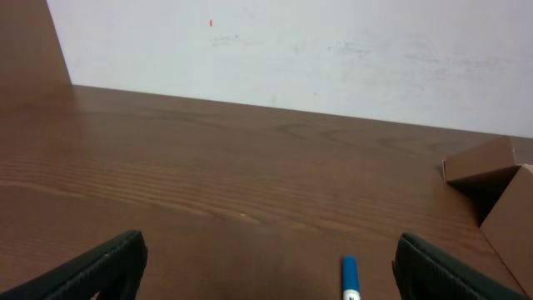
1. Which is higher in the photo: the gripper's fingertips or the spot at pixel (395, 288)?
The gripper's fingertips.
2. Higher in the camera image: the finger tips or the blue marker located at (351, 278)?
The finger tips.
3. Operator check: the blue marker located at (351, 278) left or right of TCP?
Right.
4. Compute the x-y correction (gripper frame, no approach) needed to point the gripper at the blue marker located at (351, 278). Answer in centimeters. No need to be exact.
Right: 8 centimeters, down: 15 centimeters.
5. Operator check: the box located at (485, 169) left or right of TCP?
Right.
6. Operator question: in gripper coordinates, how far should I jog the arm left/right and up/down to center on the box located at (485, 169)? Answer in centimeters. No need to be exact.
Right: 28 centimeters, down: 10 centimeters.
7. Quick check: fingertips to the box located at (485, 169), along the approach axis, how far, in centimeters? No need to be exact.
Approx. 23 centimeters.
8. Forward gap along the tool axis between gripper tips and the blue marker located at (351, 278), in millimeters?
Approx. 108 millimeters.
